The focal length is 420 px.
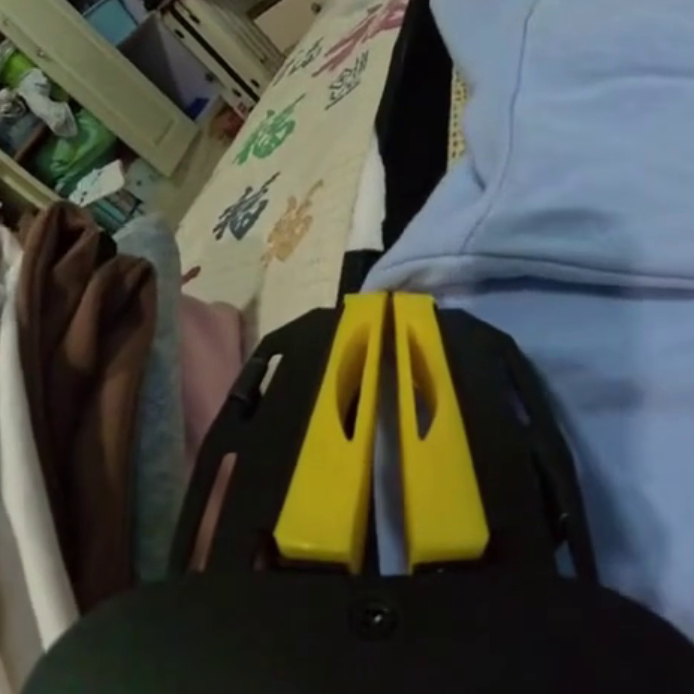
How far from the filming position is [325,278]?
211 mm

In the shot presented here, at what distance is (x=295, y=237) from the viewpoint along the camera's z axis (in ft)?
0.832

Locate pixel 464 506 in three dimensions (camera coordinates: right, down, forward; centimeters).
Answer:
(2.0, 2.8, 6.9)

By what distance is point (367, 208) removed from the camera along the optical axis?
0.690 feet

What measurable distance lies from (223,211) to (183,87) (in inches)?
82.25

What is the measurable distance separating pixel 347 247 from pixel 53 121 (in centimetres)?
185.1

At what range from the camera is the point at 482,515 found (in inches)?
2.64

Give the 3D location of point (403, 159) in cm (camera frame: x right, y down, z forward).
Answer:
(3.0, -10.2, 21.2)

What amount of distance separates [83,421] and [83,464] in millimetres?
16

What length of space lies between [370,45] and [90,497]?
40.2cm

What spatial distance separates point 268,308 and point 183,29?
1766mm

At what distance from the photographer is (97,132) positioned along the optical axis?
4.976ft

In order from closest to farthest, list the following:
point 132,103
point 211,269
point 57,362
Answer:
point 57,362 < point 211,269 < point 132,103

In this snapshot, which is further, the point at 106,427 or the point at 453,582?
the point at 106,427

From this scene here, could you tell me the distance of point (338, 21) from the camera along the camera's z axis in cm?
51.3

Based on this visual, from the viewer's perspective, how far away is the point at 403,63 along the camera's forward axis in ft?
0.855

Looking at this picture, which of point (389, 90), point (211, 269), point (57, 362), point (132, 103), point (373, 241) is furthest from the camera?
point (132, 103)

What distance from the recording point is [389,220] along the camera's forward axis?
19.7 cm

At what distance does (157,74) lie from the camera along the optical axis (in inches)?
69.94

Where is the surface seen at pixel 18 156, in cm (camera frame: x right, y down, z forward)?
(-132.5, -69.3, 126.6)

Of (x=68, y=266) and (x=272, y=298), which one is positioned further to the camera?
(x=272, y=298)

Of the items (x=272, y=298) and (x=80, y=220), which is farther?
(x=272, y=298)

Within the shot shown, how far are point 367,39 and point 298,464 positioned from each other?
1.360ft
